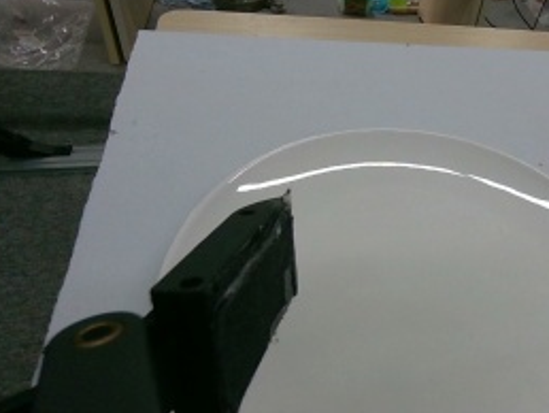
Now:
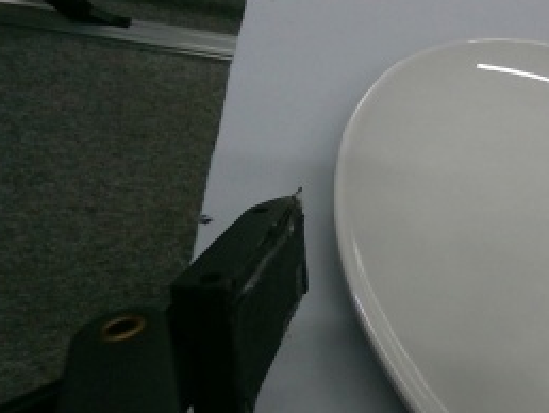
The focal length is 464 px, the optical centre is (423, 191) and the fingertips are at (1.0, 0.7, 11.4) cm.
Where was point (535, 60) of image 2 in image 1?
[384, 147]
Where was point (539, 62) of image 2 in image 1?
[388, 145]
